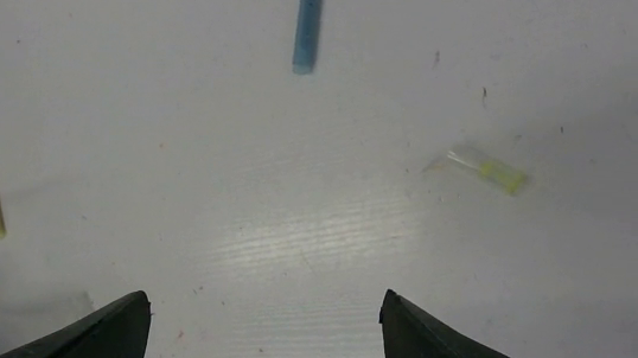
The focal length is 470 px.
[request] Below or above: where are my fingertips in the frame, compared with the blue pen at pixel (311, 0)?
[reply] below
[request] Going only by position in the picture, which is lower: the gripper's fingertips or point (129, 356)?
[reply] point (129, 356)
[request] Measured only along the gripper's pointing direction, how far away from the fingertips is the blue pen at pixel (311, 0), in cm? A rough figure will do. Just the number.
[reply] 24
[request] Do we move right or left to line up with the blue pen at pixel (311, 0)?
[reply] right
